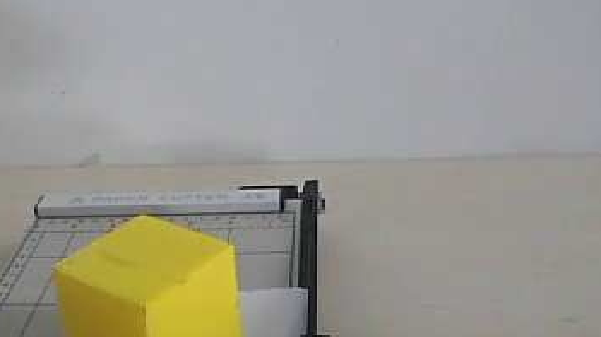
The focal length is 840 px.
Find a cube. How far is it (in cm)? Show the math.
Location: (148, 295)
Opposite edges: (61, 322), (238, 302)
Apparent size = √((238 - 61)² + (322 - 302)²) = 178 px
True size ≈ 8.3 cm
Distance from the camera = focal length × true size / apparent size = 840 × 8.3 / 178 = 39.2 cm
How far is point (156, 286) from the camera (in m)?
0.37
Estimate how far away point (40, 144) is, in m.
0.72
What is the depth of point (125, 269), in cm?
38.1
